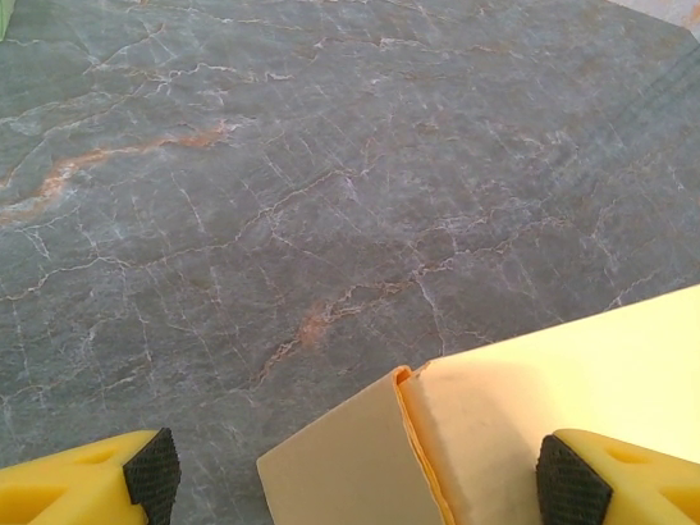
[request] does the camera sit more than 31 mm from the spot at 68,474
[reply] Yes
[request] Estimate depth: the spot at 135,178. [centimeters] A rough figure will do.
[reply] Around 20 cm
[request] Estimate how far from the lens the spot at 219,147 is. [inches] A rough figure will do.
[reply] Around 9 in
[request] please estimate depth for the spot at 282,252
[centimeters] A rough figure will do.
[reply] Around 22 cm
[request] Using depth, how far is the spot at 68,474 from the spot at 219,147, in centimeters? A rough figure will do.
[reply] Around 18 cm
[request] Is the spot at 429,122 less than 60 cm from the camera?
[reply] Yes
